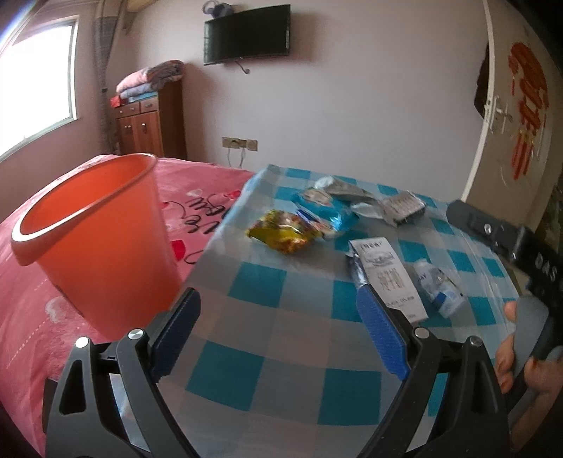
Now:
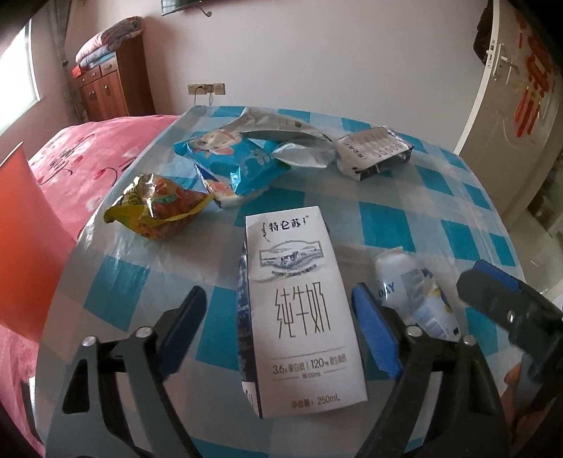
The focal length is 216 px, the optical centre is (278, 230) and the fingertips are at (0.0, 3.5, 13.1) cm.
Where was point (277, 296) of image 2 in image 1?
[378, 274]
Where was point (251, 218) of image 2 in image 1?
[352, 241]
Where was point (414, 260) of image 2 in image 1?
[434, 266]
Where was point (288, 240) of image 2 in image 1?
[375, 252]
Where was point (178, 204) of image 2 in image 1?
[306, 231]
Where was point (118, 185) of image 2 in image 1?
[235, 216]
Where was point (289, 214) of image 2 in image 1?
[371, 240]
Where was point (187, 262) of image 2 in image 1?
[312, 268]
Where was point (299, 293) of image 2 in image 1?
[387, 273]
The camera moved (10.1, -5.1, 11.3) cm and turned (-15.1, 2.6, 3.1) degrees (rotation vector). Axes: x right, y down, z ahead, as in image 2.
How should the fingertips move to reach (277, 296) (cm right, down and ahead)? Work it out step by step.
In image 1: (378, 274)
Lens distortion: too large to triangulate
Estimated depth ≈ 11.1 cm
Right of the camera = (x − centre x) × depth ÷ focal length = (277 − 278) × 11.1 ÷ 216 = -0.1 cm
Down from the camera = (y − centre y) × depth ÷ focal length = (296 − 230) × 11.1 ÷ 216 = 3.4 cm
From the fingertips = (right, down, depth) − fingertips = (-0.1, 3.4, 11.1) − (0.0, 3.5, 13.1) = (-0.1, -0.1, -2.0) cm
Between the fingers? yes
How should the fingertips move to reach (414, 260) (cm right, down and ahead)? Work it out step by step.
In image 1: (434, 266)
Lens distortion: too large to triangulate
Estimated depth ≈ 14.1 cm
Right of the camera ≈ 10.5 cm
Down from the camera ≈ 2.4 cm
From the fingertips = (right, down, depth) − fingertips = (10.5, 2.4, 14.1) − (0.0, 3.5, 13.1) = (10.5, -1.1, 1.0) cm
Between the fingers? no
